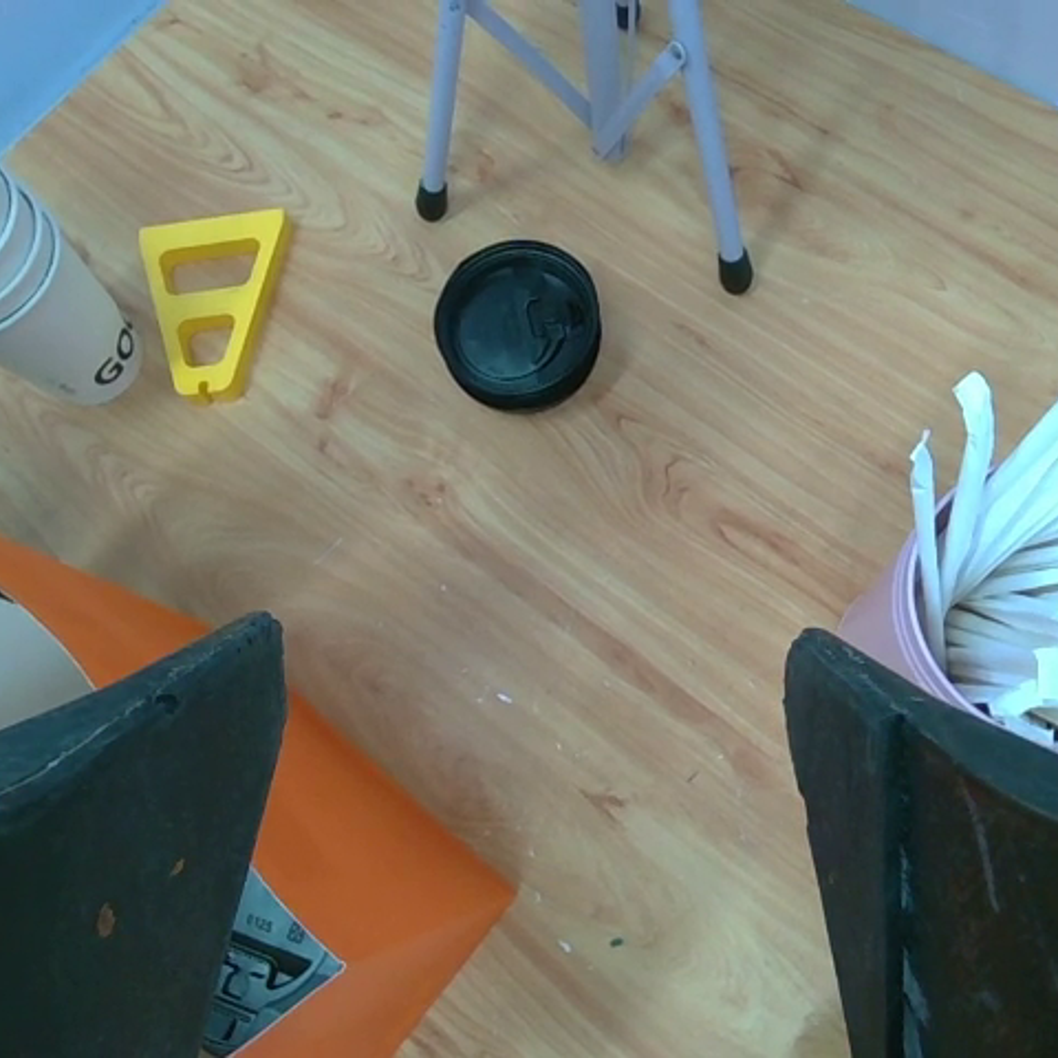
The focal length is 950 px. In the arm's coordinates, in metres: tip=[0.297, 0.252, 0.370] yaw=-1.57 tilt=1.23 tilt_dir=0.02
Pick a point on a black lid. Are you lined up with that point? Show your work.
Black lid: pixel (519, 307)
Where the gripper would land, going straight down: (618, 800)
Gap right in the picture ≈ -0.049 m
Gap up in the picture ≈ 0.267 m
Picture right, in the arm's axes = (cos(yaw), sin(yaw)) = (cos(-1.57), sin(-1.57)) = (0.001, -1.000)
Picture up, in the arm's axes = (-sin(yaw), cos(yaw)) = (1.000, 0.001)
Move = gap right * picture right + gap up * picture up = -0.049 * (0.001, -1.000) + 0.267 * (1.000, 0.001) = (0.267, 0.049) m
Goal = tip + move = (0.297, 0.252) + (0.267, 0.049) = (0.564, 0.301) m
Distance to move = sqrt(0.267^2 + 0.049^2) = 0.271 m
Lined up (within 0.02 m)? 0.271 >= 0.02, so no
